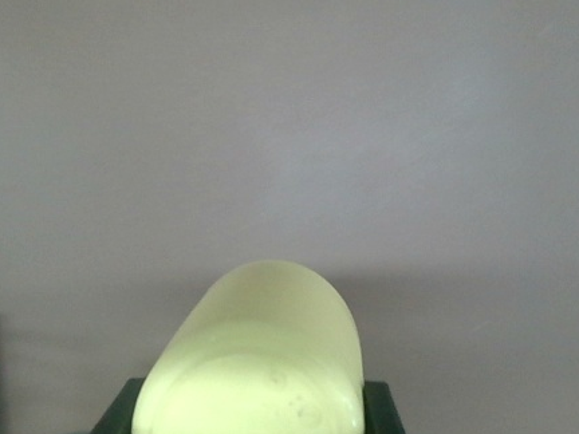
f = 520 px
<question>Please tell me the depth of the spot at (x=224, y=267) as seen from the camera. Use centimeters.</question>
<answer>37.8 centimeters</answer>
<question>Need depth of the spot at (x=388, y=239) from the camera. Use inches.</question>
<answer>14.4 inches</answer>
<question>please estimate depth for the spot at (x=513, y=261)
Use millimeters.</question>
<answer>358 millimeters</answer>
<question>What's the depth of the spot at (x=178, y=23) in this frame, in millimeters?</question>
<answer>381 millimeters</answer>
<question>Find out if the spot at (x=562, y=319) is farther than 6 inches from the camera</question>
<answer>yep</answer>
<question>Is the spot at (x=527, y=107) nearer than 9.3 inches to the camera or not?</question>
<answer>nope</answer>
